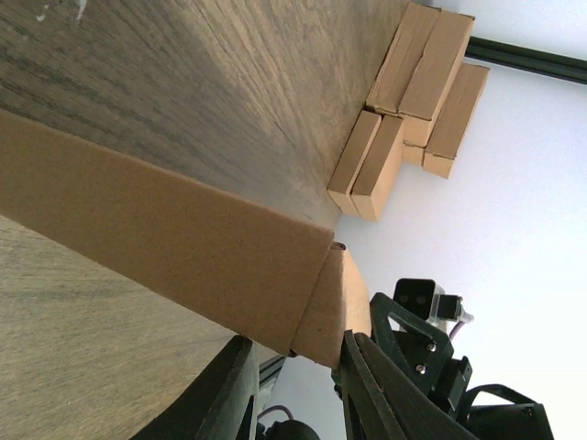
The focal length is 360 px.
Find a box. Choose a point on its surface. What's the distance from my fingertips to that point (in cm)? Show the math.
Where the fingertips would meet: at (299, 354), depth ≈ 9.5 cm
Box: at (245, 265), depth ≈ 8.9 cm
Ahead = object depth − fingertip depth = 8.9 − 9.5 = -0.6 cm
Right of the fingertips ≈ -1.3 cm
Down from the fingertips ≈ -2.4 cm
Straight-line distance = √(ahead² + right² + down²) = √((-0.6)² + (-1.3)² + (-2.4)²) = 2.8 cm
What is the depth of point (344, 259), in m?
0.087
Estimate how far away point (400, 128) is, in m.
0.557
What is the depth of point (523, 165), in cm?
69.4
